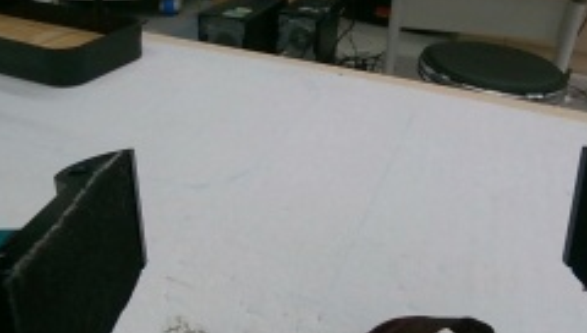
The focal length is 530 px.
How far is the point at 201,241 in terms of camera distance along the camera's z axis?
0.250 meters

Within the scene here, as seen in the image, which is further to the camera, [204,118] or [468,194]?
[204,118]

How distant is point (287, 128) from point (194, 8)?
3.005 meters

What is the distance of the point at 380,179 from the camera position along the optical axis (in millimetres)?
304

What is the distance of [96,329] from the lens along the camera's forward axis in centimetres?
8.3

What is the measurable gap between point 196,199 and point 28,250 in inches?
8.38

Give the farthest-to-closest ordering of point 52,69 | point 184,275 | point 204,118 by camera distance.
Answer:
point 52,69
point 204,118
point 184,275

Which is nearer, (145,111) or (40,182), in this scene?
(40,182)

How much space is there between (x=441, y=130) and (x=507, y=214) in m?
0.096

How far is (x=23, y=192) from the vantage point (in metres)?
0.278

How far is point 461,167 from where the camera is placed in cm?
31.9

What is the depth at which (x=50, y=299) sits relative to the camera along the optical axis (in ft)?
0.230

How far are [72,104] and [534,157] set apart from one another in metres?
0.311

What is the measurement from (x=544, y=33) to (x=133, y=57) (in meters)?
1.753

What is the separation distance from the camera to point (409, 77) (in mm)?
2273

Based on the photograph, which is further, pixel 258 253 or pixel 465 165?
pixel 465 165

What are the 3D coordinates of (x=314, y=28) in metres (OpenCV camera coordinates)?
(0.071, -0.469, 1.795)

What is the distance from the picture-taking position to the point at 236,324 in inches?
8.17

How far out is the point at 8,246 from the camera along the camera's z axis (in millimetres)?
69

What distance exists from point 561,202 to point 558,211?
0.040ft

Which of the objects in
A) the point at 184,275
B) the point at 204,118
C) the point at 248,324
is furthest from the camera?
the point at 204,118

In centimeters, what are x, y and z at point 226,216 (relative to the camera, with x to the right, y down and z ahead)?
(-3.4, 2.5, 26.7)

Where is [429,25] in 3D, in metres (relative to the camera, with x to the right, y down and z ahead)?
(0.481, -0.498, 1.868)
